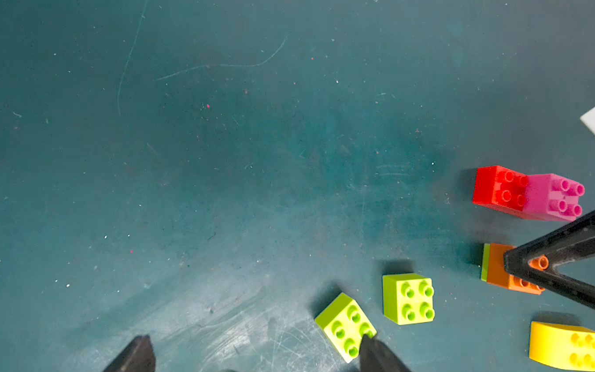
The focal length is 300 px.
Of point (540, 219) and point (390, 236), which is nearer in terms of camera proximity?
point (390, 236)

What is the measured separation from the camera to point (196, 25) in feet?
0.718

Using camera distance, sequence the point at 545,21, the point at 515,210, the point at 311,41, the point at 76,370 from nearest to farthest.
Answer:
the point at 76,370 < the point at 311,41 < the point at 515,210 < the point at 545,21

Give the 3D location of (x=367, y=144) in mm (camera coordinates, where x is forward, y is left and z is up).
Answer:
(258, -56, 32)

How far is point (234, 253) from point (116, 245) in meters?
0.083

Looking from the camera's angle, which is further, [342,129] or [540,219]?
[540,219]

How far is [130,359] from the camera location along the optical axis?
7.5 centimetres

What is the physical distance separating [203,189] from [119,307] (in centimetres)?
9.7

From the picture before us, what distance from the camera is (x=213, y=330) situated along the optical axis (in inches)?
8.26

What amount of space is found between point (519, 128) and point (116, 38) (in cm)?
35.7

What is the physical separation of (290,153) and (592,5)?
356 millimetres

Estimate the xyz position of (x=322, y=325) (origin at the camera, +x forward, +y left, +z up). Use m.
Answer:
(0.228, -0.017, -0.099)

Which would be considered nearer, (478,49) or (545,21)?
(478,49)

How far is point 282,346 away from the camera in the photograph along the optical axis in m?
0.225

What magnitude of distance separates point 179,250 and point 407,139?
0.206 meters

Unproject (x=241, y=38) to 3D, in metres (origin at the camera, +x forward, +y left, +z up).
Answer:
(0.229, 0.045, 0.108)

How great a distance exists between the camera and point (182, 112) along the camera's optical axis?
0.696 ft

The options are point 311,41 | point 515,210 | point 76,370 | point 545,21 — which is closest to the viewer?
point 76,370

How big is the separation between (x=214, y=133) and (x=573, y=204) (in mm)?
296

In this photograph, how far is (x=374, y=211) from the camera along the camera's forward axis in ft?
0.841

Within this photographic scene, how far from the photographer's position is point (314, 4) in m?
0.250

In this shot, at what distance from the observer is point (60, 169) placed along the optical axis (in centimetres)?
18.3

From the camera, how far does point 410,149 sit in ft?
0.885
